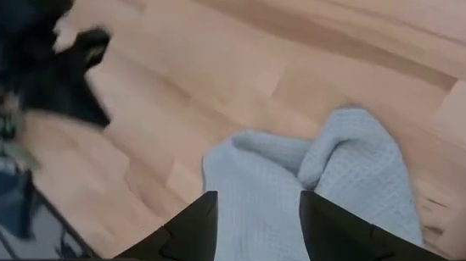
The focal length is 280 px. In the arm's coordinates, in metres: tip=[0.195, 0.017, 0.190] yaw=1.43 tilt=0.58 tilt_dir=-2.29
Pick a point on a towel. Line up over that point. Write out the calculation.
Towel: pixel (262, 165)
Where the gripper would land: (336, 165)
Gap right in the image: about -0.075 m
Gap up in the image: about -0.005 m
Image right, in the arm's axes = (cos(yaw), sin(yaw)) = (cos(1.43), sin(1.43)) = (0.140, 0.990)
Image up, in the arm's axes = (-sin(yaw), cos(yaw)) = (-0.990, 0.140)
Move = gap right * image right + gap up * image up = -0.075 * (0.140, 0.990) + (-0.005) * (-0.990, 0.140) = (-0.006, -0.075) m
Goal = tip + move = (0.195, 0.017) + (-0.006, -0.075) = (0.189, -0.058) m
Length of the move = sqrt((-0.006)^2 + (-0.075)^2) = 0.075 m
Already lined up (within 0.02 m)? 0.075 >= 0.02, so no
